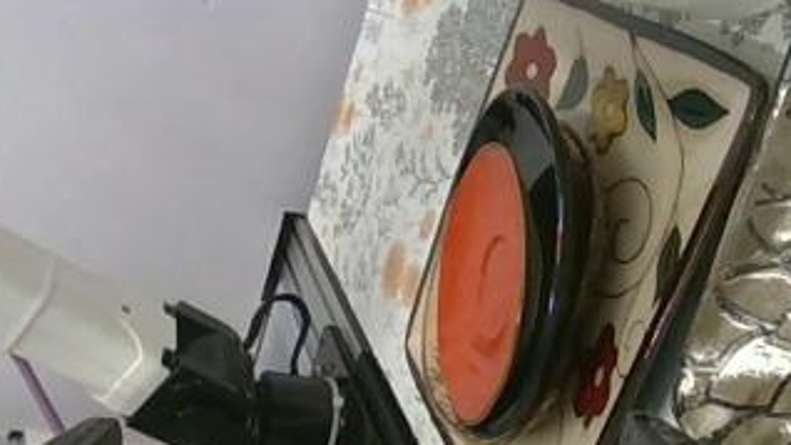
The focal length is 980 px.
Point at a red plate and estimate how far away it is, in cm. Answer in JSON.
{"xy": [476, 304], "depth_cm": 45.6}
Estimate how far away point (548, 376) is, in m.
0.366
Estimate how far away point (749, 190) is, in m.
0.234
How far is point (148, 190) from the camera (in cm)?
89.9
